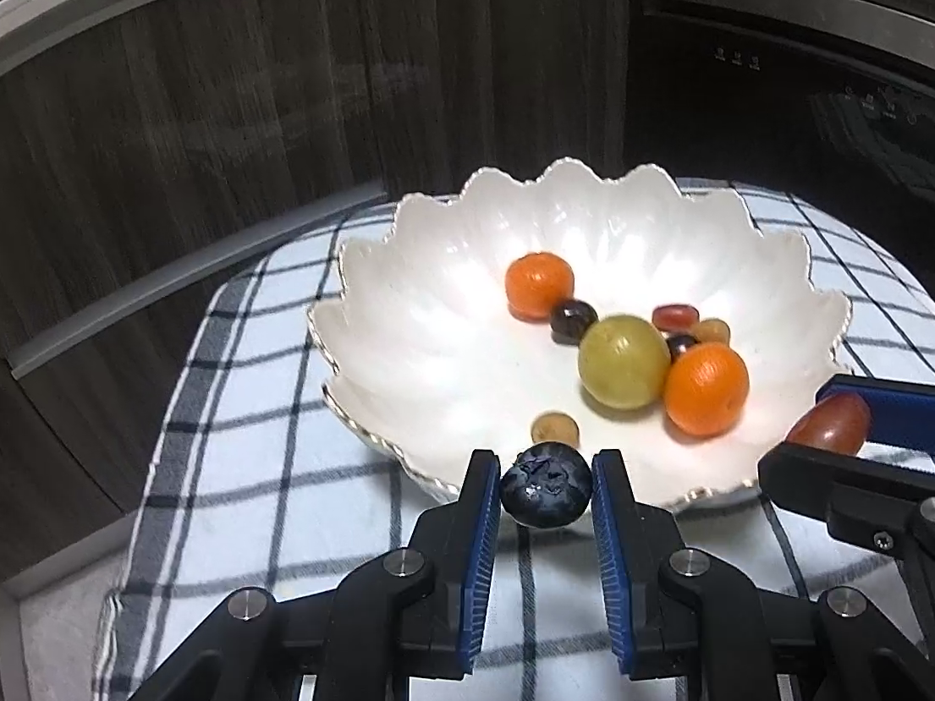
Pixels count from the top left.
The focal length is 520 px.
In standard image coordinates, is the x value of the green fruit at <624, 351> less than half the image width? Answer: no
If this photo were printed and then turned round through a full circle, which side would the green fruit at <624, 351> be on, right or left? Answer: right
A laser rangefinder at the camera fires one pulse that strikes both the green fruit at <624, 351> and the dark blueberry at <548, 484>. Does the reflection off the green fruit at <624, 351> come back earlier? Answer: no
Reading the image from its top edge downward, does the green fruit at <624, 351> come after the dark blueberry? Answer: no
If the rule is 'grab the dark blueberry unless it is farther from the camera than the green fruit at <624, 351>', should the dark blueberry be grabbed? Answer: yes
